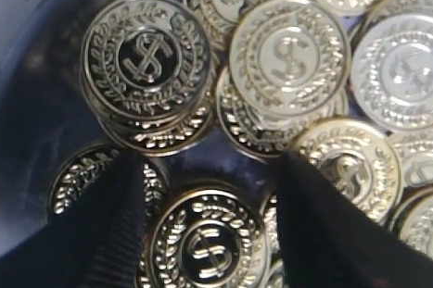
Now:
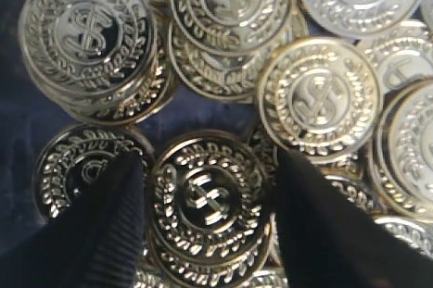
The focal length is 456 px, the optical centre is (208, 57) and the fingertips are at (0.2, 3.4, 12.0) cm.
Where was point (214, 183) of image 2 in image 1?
[220, 240]
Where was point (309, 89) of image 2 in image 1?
[337, 167]
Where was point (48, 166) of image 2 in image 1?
[69, 176]
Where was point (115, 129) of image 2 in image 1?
[142, 156]
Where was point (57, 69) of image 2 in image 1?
[109, 85]
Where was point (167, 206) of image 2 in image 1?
[169, 247]
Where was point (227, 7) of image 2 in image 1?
[282, 70]
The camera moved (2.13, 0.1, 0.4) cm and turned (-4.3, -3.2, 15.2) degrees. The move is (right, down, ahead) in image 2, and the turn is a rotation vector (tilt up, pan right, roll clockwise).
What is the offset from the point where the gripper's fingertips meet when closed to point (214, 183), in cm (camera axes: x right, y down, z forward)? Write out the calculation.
In image 1: (220, 240)
Lens distortion: small
Without the rotation = (220, 240) rotated by (4.3, 3.2, -15.2) degrees = (287, 190)
Shift in x = 287 - 214 = 73 px
Pixels from centre = 287 - 208 = 79 px
Depth = (focal length * move right - pixels from centre * move ahead) / shift = (456 * 2.13 - 79 * 0.4) / 73 = (971.28 - 31.6) / 73 = 939.68 / 73 = 12.9 cm
Right of the camera = (x - centre x) * depth / focal length = (214 - 208) * 12.9 / 456 = 0.2 cm
Down from the camera = (y - centre y) * depth / focal length = (183 - 57) * 12.9 / 456 = 3.6 cm
From the fingertips = (right, down, depth) - fingertips = (0.2, 3.6, 12.9) - (0.2, 3.4, 12.0) = (0.0, 0.2, 0.9) cm
Between the fingers? maybe
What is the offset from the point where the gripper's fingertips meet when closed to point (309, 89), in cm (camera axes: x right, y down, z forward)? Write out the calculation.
In image 1: (337, 167)
Lens distortion: small
Without the rotation = (337, 167) rotated by (4.3, 3.2, -15.2) degrees = (383, 92)
Shift in x = 383 - 309 = 74 px
Pixels from centre = 383 - 208 = 175 px
Depth = (focal length * move right - pixels from centre * move ahead) / shift = (456 * 2.13 - 175 * 0.4) / 74 = (971.28 - 70) / 74 = 901.28 / 74 = 12.2 cm
Right of the camera = (x - centre x) * depth / focal length = (309 - 208) * 12.2 / 456 = 2.7 cm
Down from the camera = (y - centre y) * depth / focal length = (89 - 57) * 12.2 / 456 = 0.9 cm
From the fingertips = (right, down, depth) - fingertips = (2.7, 0.9, 12.2) - (0.2, 3.4, 12.0) = (2.5, -2.5, 0.2) cm
Between the fingers? no
